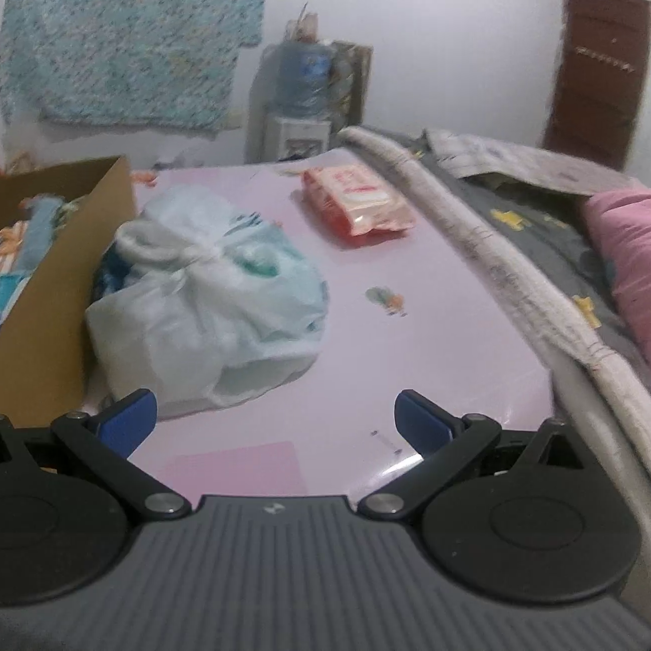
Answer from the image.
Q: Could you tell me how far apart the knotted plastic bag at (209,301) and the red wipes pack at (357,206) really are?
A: 299mm
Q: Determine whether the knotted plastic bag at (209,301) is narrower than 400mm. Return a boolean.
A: True
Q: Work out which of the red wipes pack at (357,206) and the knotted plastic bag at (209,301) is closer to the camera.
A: The knotted plastic bag
